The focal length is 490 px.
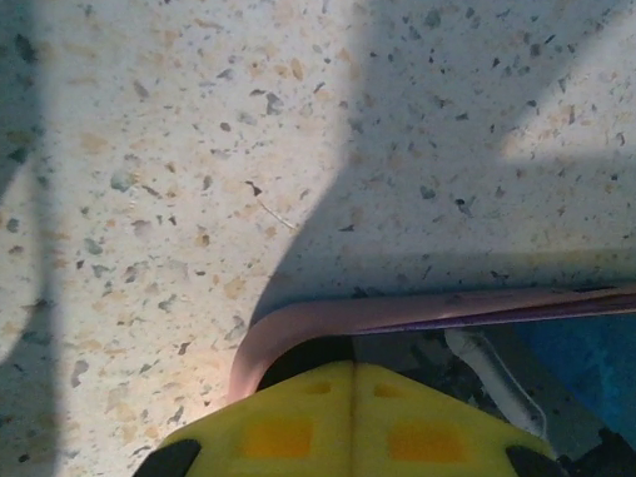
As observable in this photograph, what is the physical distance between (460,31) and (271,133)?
45 mm

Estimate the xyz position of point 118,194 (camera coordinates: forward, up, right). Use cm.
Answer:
(7.9, 0.7, -3.2)

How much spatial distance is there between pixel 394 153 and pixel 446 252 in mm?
28

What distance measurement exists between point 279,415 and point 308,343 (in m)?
0.019

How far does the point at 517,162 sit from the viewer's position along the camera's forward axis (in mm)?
112

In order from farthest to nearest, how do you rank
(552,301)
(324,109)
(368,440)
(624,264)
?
(624,264)
(552,301)
(324,109)
(368,440)

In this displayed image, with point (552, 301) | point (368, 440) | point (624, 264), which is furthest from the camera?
point (624, 264)

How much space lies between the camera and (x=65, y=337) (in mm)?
83

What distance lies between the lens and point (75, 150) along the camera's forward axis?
0.074 m

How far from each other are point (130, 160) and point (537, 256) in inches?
3.98

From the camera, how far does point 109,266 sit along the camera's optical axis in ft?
0.269

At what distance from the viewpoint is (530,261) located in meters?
0.125

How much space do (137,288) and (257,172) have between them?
0.029m

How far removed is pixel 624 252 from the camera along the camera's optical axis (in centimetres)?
14.2

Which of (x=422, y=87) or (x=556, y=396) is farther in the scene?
(x=556, y=396)

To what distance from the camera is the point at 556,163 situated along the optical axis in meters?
0.118

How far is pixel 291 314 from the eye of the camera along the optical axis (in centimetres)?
9.4

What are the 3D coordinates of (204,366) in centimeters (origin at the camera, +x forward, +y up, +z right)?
(9.5, -2.4, -2.1)

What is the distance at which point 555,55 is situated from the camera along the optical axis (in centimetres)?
10.7

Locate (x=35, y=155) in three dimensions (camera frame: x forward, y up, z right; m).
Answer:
(0.073, 0.012, -0.041)

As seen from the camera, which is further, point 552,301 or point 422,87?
point 552,301

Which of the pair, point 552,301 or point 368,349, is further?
point 552,301
